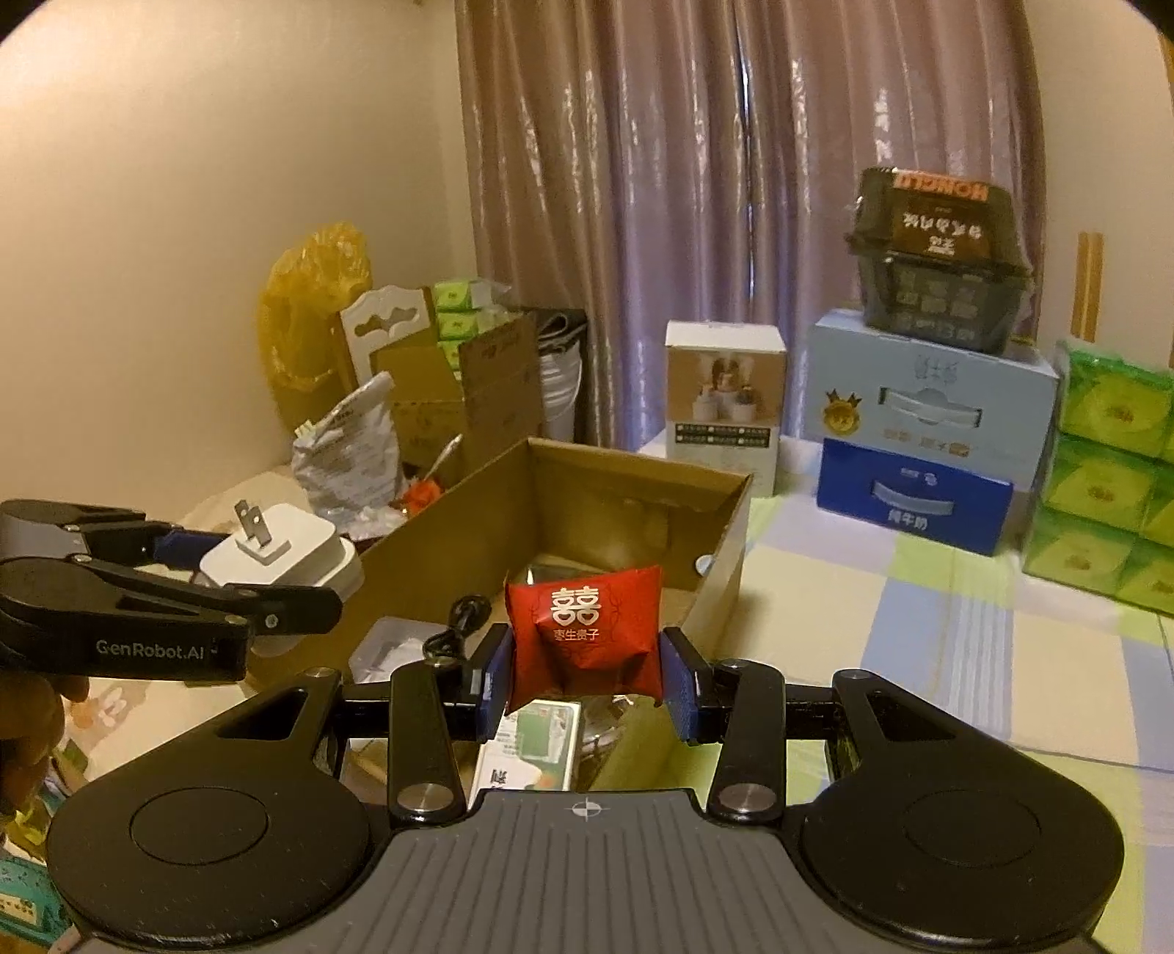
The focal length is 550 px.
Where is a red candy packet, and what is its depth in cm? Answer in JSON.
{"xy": [580, 632], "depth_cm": 13.7}
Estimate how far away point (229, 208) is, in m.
1.125
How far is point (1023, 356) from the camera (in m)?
0.419
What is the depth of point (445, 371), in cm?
115.9
